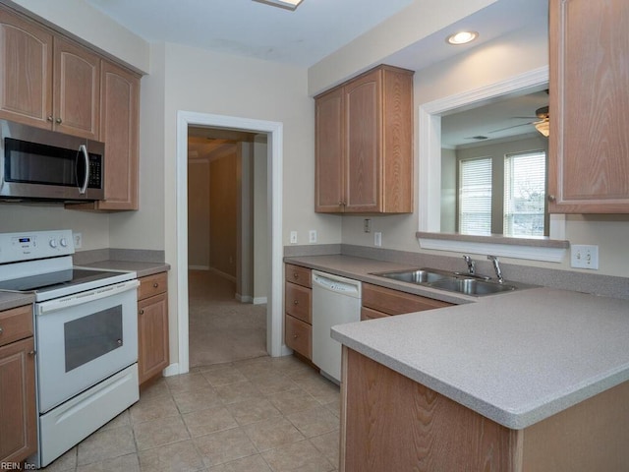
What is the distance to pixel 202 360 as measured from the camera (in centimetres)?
341

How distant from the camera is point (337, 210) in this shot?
3389 mm

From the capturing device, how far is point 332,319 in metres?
2.86

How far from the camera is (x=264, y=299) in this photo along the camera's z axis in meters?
5.61

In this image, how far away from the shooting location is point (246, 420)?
2438mm

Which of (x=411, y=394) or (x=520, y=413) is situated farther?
(x=411, y=394)

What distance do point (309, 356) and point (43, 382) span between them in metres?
1.78

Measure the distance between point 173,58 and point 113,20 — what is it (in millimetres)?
462

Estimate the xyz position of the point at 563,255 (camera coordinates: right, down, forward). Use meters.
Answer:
(1.28, 0.10, 2.04)

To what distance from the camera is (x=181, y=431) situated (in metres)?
2.30

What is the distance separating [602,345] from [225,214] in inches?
278

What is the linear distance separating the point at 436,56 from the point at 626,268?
1.71m

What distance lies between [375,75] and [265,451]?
2.54 meters

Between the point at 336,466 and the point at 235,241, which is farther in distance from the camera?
the point at 235,241

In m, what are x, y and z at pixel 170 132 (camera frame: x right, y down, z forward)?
(-1.09, -0.79, 3.03)

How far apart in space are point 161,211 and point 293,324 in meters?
1.41

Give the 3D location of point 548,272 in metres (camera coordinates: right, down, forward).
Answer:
(1.23, 0.19, 2.10)

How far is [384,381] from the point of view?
45.2 inches

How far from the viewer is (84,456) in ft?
6.73

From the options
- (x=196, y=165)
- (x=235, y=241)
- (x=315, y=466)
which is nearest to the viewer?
(x=315, y=466)

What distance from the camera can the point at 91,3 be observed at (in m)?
2.49

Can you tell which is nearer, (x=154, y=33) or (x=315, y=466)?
(x=315, y=466)

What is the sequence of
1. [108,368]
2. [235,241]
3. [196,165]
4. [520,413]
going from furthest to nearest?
1. [196,165]
2. [235,241]
3. [108,368]
4. [520,413]
